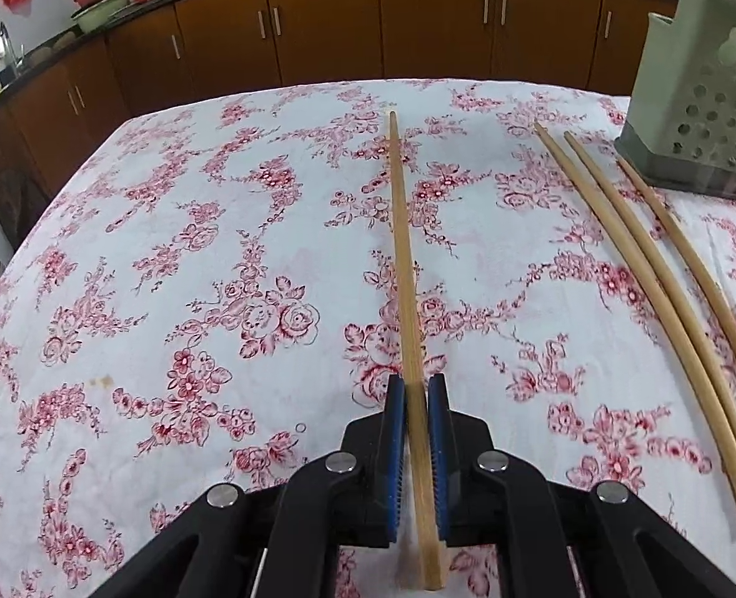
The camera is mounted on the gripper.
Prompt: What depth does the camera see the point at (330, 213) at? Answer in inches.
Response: 8in.

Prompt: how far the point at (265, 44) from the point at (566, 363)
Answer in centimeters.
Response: 144cm.

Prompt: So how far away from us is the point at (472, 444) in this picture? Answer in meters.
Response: 0.08m.

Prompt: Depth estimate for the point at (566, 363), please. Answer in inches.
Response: 5in.

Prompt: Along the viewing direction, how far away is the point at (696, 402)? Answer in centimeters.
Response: 11cm.

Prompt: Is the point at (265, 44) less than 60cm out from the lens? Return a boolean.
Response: False

